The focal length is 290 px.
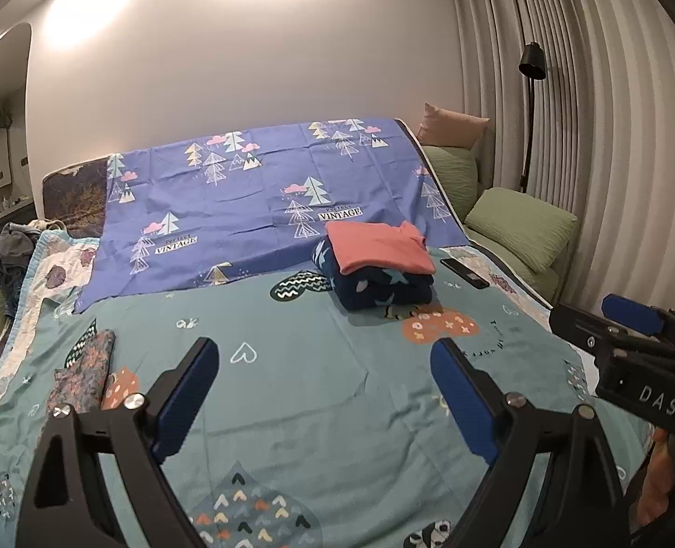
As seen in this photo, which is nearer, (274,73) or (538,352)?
(538,352)

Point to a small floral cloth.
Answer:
[84, 371]

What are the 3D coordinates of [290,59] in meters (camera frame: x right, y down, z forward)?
(-0.218, -1.061, 1.108)

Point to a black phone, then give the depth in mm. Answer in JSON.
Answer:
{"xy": [466, 274], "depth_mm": 701}

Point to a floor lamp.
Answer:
(533,64)

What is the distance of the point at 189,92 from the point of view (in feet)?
3.428

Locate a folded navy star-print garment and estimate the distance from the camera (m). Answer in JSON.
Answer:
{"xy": [382, 290], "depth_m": 0.508}

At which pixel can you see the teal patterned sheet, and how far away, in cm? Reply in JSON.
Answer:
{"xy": [317, 390], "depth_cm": 35.3}

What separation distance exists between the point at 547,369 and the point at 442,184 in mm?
1079

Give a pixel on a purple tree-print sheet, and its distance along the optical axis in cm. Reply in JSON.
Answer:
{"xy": [252, 194], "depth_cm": 100.1}

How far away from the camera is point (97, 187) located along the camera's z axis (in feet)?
2.961

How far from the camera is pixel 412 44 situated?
3.916 ft

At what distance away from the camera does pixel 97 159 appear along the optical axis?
895 mm

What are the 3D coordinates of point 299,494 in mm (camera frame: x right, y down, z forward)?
(-35, 220, 219)

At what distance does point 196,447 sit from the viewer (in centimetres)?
25.6

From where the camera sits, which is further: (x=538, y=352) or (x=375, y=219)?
(x=375, y=219)

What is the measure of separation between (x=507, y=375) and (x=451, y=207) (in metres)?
0.951

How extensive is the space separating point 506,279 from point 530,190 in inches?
27.14

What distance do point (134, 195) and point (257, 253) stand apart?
699 mm

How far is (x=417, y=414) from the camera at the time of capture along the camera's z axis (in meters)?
0.307

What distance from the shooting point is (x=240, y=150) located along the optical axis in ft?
3.610

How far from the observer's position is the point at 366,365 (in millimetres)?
396

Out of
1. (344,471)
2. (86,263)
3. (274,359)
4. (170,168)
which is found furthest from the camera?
(170,168)
